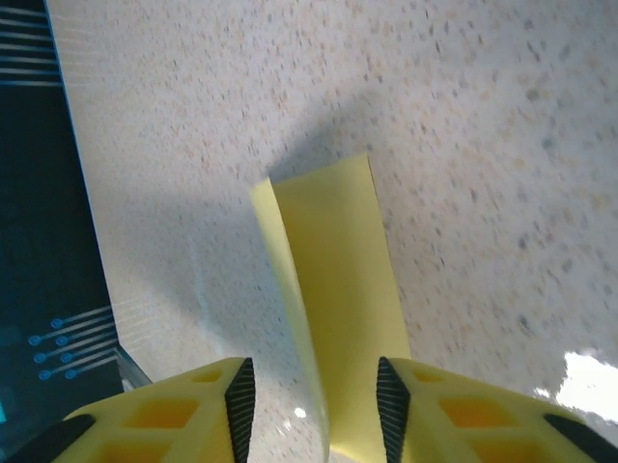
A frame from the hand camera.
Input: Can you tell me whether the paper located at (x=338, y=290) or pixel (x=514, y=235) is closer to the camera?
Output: pixel (x=514, y=235)
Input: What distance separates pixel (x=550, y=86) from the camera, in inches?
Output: 4.9
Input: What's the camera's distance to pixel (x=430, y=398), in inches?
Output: 2.6
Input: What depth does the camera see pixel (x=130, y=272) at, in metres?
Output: 0.566
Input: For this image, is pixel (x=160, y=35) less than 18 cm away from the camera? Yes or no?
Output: No
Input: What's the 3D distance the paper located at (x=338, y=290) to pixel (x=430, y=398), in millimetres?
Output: 157
